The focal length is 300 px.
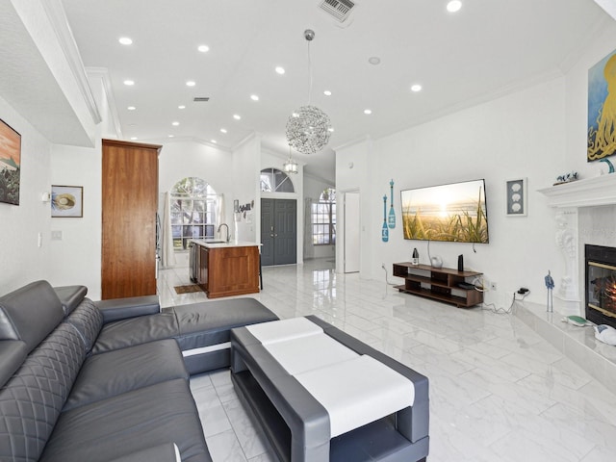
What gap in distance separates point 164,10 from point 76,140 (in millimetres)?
1735

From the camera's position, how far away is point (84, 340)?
2.01m

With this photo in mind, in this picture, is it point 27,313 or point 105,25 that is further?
point 105,25

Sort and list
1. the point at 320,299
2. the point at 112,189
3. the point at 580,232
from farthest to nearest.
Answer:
the point at 320,299, the point at 112,189, the point at 580,232

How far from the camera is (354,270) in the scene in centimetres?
809

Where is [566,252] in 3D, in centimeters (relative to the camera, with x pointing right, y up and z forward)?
(297, -25, 347)

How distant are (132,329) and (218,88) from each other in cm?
467

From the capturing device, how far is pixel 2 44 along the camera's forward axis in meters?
1.58

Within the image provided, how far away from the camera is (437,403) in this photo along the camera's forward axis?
84.0 inches

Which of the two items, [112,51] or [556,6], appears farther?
[112,51]

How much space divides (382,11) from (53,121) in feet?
11.2

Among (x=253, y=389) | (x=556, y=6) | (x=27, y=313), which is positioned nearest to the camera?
(x=27, y=313)

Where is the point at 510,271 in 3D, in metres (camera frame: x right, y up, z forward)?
(2.88, -0.58, 4.30)

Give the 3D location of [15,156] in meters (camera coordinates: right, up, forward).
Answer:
(-2.36, 0.60, 2.44)

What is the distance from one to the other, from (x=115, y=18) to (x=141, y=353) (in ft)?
11.6

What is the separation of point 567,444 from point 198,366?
2493 millimetres

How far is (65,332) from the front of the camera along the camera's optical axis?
1833 millimetres

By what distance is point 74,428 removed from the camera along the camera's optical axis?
4.17 ft

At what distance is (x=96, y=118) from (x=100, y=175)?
0.75 m

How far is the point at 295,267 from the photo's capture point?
898cm

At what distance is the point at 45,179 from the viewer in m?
3.39

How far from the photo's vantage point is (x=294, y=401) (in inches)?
54.6

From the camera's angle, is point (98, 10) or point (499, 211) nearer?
point (98, 10)
